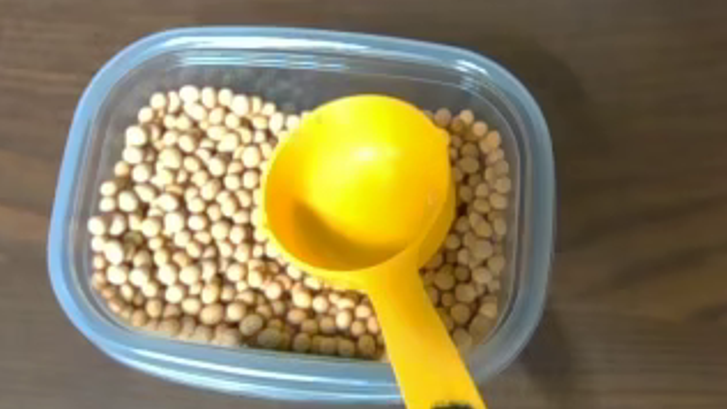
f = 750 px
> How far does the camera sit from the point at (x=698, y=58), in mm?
327mm or so.
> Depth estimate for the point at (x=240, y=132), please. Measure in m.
It's 0.273m away.
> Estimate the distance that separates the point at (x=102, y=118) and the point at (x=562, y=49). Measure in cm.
roughly 19.4cm
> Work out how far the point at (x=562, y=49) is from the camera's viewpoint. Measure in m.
0.330m.
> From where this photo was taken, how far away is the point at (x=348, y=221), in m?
Somewhere near 0.263m.
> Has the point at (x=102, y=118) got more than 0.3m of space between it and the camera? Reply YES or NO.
NO
